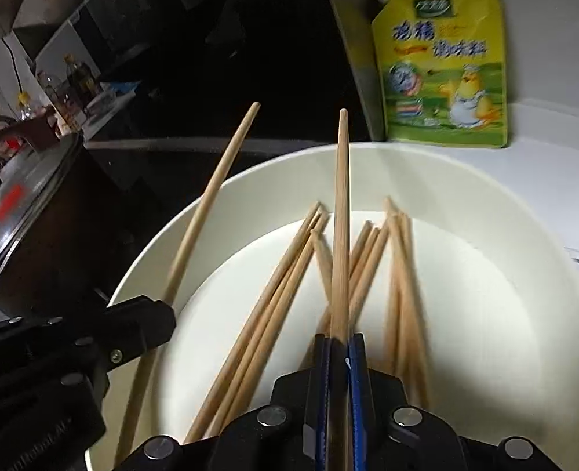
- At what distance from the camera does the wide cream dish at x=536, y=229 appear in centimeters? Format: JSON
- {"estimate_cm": 15.1}
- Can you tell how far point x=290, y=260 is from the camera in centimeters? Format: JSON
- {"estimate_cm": 26.1}
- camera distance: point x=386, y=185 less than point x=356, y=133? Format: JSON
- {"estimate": true}
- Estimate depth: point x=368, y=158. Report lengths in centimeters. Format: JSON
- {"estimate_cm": 23.8}
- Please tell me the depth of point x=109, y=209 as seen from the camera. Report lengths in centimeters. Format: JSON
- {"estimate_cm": 31.6}
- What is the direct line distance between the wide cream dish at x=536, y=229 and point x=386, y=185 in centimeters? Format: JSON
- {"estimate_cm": 11.5}
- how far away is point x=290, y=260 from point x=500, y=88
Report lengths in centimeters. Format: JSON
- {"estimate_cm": 24.4}
